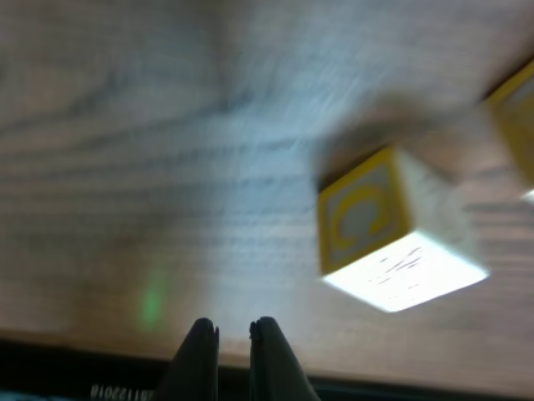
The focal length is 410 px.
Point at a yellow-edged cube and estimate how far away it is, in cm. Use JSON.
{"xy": [397, 249], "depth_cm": 9.6}
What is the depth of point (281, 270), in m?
0.163
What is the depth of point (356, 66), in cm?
9.3
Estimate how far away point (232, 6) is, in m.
0.085
